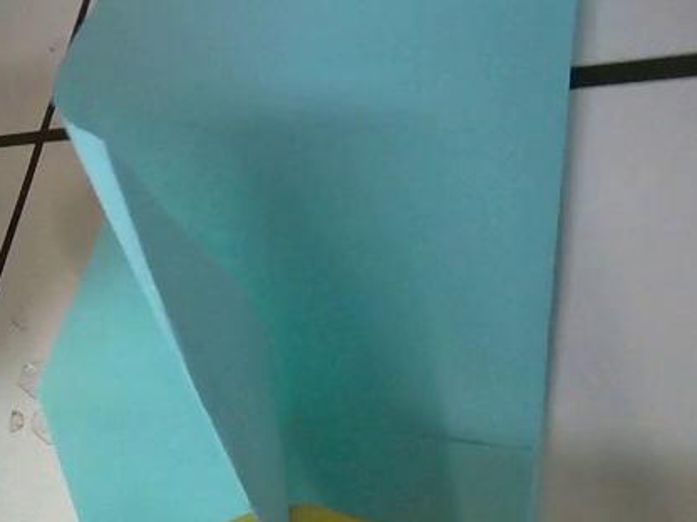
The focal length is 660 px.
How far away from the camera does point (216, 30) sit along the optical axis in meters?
0.148

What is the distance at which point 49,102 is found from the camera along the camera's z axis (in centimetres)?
17.8

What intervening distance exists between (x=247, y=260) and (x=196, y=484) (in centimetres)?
4.2

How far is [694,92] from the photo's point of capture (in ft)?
0.320

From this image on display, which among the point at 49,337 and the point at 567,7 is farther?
the point at 49,337

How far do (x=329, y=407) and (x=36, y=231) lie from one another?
0.099 metres

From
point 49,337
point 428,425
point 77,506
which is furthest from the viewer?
point 49,337

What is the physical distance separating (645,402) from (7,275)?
0.146 metres

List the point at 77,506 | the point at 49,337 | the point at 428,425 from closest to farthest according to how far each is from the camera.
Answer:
1. the point at 428,425
2. the point at 77,506
3. the point at 49,337

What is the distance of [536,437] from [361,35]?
0.080 meters

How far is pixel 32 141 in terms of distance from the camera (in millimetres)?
176

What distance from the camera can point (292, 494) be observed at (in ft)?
0.339

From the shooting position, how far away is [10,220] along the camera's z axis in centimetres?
16.8

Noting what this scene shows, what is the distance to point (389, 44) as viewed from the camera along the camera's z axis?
12.5cm

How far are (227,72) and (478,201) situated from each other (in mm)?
66

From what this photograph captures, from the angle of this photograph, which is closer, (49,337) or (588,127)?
(588,127)

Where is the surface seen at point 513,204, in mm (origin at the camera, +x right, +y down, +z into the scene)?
(25, -8, 103)

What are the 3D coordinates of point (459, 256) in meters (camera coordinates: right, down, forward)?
(0.017, 0.000, 0.104)

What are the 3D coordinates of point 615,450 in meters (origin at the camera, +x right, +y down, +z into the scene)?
(0.034, 0.024, 0.086)

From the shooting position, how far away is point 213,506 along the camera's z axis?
0.110 metres

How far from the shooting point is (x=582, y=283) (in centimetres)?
9.5
